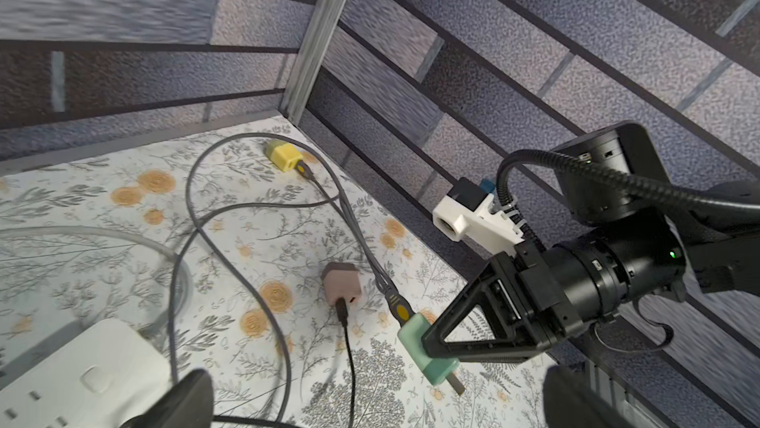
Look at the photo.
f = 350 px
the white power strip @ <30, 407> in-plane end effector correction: 231 millimeters left / 145 millimeters down
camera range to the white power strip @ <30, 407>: 236 millimeters
